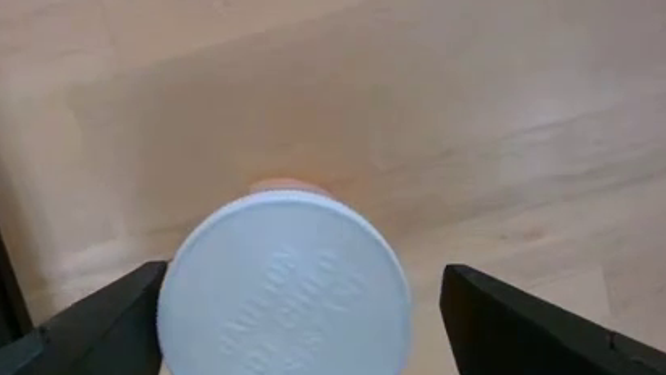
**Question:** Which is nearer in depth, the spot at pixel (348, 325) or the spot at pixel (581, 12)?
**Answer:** spot at pixel (348, 325)

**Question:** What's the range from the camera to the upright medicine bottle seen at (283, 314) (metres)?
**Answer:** 0.09

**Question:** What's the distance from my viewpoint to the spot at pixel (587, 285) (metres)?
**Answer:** 0.18

